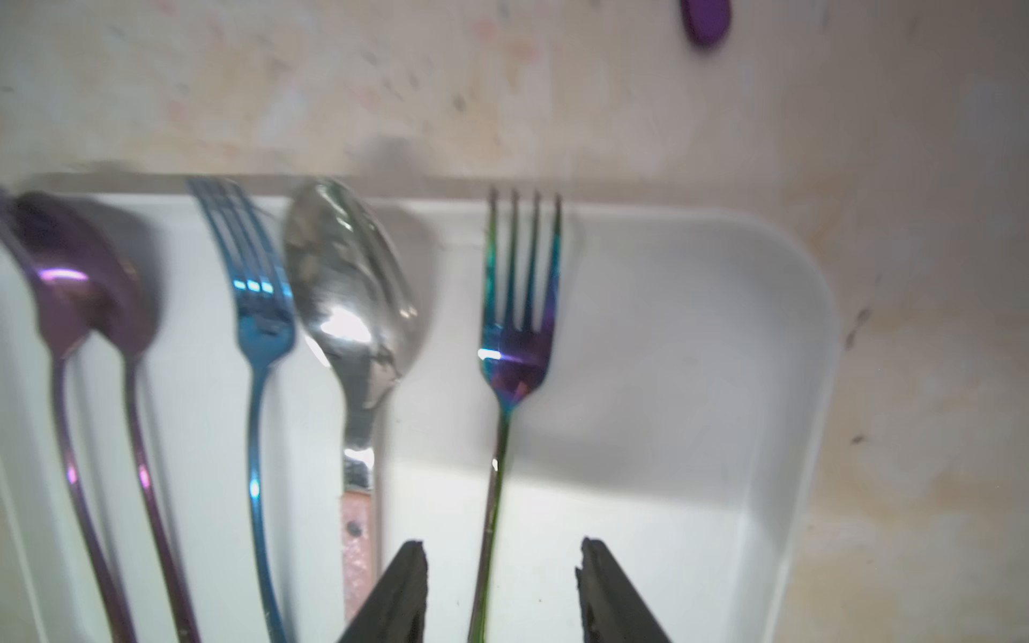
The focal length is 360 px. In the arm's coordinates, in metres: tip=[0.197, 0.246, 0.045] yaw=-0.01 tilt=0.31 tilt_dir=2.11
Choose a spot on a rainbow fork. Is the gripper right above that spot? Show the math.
Rainbow fork: pixel (517, 345)
Going straight down, the gripper lands at: (523, 479)
Error right in the picture ≈ -0.001 m
Error up in the picture ≈ 0.042 m
Picture right, in the arm's axes = (cos(yaw), sin(yaw)) = (cos(-0.01), sin(-0.01)) = (1.000, -0.010)
Picture up, in the arm's axes = (-sin(yaw), cos(yaw)) = (0.010, 1.000)
Move = error right · picture right + error up · picture up = -0.001 · (1.000, -0.010) + 0.042 · (0.010, 1.000) = (-0.001, 0.042) m
Goal = tip + move = (0.197, 0.246) + (-0.001, 0.042) = (0.196, 0.288) m
Distance to move = √((-0.001)² + 0.042²) = 0.042 m
Lined up (within 0.02 m)? 0.042 ≥ 0.02, so no
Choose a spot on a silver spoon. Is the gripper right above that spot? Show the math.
Silver spoon: pixel (351, 290)
Going straight down, the gripper lands at: (523, 479)
Error right in the picture ≈ -0.049 m
Error up in the picture ≈ 0.058 m
Picture right, in the arm's axes = (cos(yaw), sin(yaw)) = (cos(-0.01), sin(-0.01)) = (1.000, -0.010)
Picture up, in the arm's axes = (-sin(yaw), cos(yaw)) = (0.010, 1.000)
Move = error right · picture right + error up · picture up = -0.049 · (1.000, -0.010) + 0.058 · (0.010, 1.000) = (-0.048, 0.058) m
Goal = tip + move = (0.197, 0.246) + (-0.048, 0.058) = (0.149, 0.304) m
Distance to move = √((-0.048)² + 0.058²) = 0.075 m
Lined up (within 0.02 m)? 0.075 ≥ 0.02, so no
